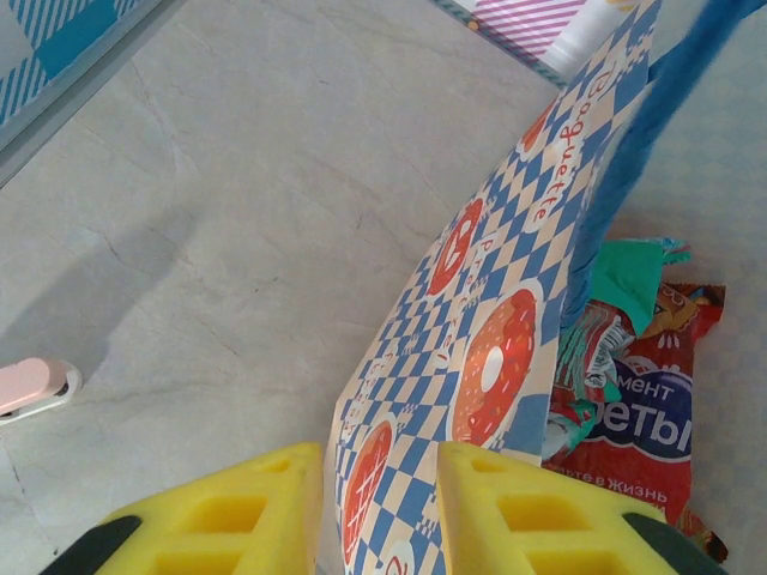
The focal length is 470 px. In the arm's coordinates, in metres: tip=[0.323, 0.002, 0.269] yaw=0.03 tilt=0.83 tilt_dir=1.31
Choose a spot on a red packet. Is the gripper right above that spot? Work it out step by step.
Red packet: at (635, 419)
Where the gripper would land: (267, 454)
Error right in the image ≈ 0.185 m
Error up in the image ≈ 0.017 m
Image right, in the arm's axes = (cos(yaw), sin(yaw)) = (cos(0.03), sin(0.03)) = (1.000, 0.030)
Image up, in the arm's axes = (-sin(yaw), cos(yaw)) = (-0.030, 1.000)
Move = error right × image right + error up × image up = 0.185 × (1.000, 0.030) + 0.017 × (-0.030, 1.000) = (0.184, 0.023) m
New position = tip + move = (0.323, 0.002) + (0.184, 0.023) = (0.507, 0.025) m
Distance to move = √(0.184² + 0.023²) = 0.185 m
Lined up (within 0.02 m)? 0.185 ≥ 0.02, so no
